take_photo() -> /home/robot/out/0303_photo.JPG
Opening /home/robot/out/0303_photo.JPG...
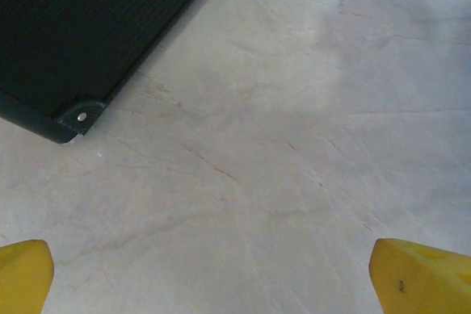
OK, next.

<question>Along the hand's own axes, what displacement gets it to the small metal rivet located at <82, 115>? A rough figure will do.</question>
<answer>left by 76 mm, up by 1 mm, forward by 110 mm</answer>
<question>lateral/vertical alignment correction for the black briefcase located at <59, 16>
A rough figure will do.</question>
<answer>left by 69 mm, up by 59 mm</answer>
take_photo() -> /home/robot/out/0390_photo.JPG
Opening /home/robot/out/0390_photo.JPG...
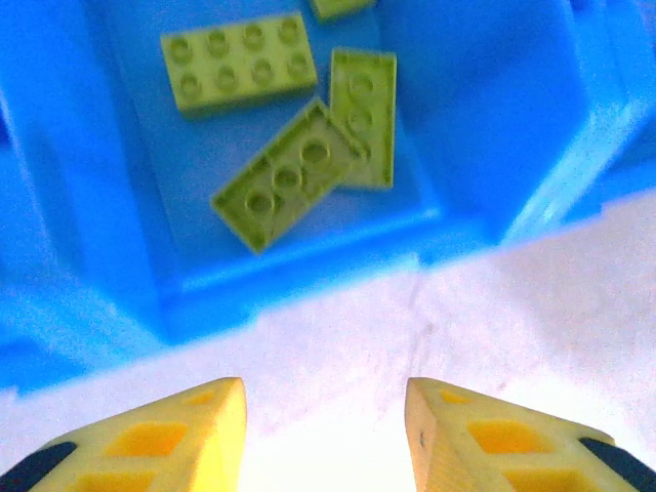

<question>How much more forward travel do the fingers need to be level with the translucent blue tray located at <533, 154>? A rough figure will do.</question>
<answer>56 mm</answer>
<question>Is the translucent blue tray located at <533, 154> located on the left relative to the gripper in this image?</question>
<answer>no</answer>
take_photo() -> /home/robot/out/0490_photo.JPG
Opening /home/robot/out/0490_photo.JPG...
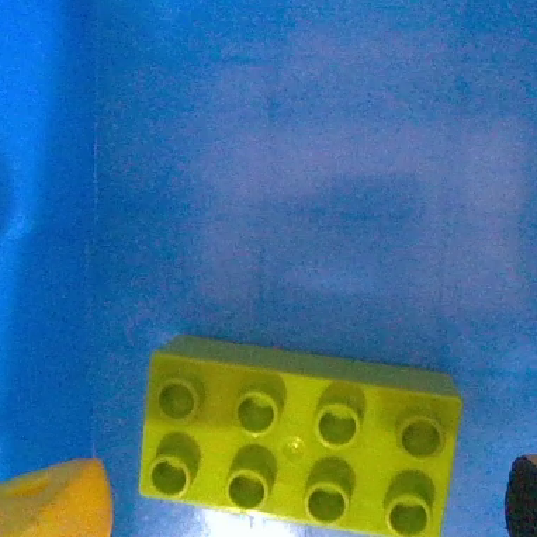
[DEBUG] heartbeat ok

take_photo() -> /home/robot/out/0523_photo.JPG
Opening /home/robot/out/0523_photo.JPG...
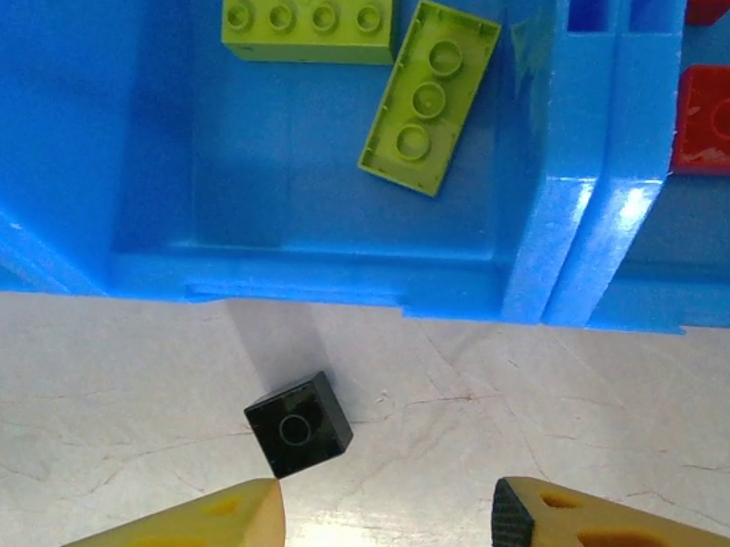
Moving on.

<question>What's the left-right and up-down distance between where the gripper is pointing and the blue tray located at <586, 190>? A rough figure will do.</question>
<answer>right by 37 mm, up by 49 mm</answer>
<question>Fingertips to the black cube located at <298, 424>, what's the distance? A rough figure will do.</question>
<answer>119 mm</answer>
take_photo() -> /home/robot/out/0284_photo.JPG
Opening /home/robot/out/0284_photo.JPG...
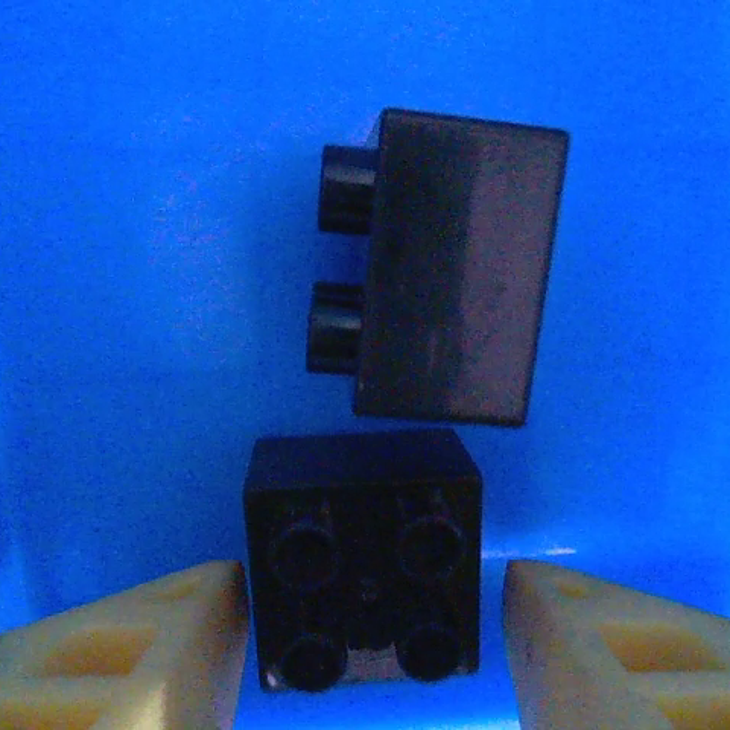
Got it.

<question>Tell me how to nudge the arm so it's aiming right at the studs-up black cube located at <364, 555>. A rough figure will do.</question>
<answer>left by 2 mm, up by 15 mm</answer>
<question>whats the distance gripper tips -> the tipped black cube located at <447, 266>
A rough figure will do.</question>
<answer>55 mm</answer>
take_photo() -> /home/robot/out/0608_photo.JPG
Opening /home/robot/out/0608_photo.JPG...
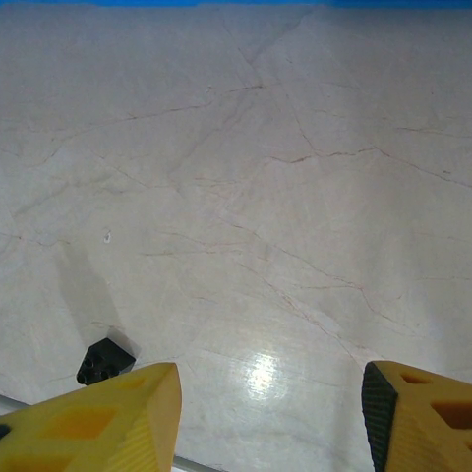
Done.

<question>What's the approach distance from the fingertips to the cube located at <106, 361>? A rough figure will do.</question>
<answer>148 mm</answer>
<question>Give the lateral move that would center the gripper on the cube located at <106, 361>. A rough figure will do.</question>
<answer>left by 121 mm</answer>
